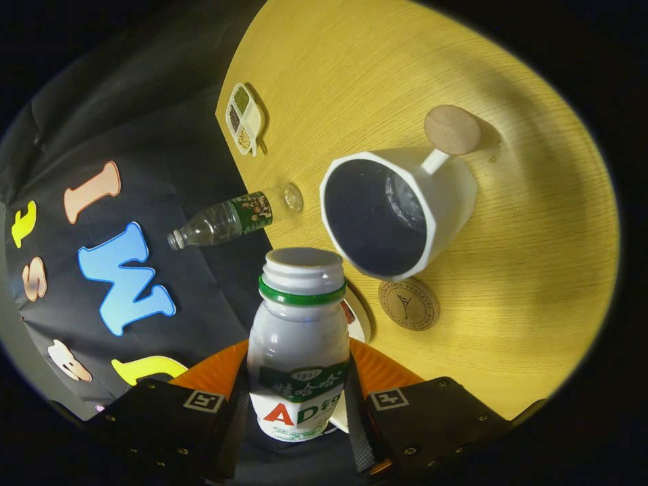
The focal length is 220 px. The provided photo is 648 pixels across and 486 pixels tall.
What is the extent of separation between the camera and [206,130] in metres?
0.671

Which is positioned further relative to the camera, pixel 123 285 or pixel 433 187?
pixel 123 285

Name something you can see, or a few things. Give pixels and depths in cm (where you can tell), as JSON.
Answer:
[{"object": "small white dish", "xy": [244, 118], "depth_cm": 36.1}, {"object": "table", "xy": [537, 283]}, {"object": "white mug", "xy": [402, 209]}, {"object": "small white juice bottle", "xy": [300, 350], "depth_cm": 8.8}, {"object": "clear plastic water bottle", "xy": [233, 219]}, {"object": "white round disc", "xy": [358, 318], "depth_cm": 34.5}]

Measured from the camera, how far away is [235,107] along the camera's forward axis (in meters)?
0.367

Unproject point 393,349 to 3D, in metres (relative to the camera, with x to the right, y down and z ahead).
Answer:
(0.137, 0.229, 0.360)

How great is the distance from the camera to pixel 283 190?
345 mm

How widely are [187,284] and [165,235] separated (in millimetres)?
191

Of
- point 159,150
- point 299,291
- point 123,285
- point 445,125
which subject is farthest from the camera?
point 159,150

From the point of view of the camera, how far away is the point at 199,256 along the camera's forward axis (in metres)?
0.589

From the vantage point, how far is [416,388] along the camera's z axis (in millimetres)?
66

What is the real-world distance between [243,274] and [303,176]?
42.8 cm

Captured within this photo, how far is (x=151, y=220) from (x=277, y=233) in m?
0.438

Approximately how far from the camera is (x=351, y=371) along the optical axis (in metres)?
0.096

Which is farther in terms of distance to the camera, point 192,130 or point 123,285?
point 192,130

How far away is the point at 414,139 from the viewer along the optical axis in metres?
0.172

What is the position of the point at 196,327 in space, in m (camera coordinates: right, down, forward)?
(-0.377, 0.290, 0.535)

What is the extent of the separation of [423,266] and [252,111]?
1.338 ft

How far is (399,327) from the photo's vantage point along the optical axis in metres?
0.317
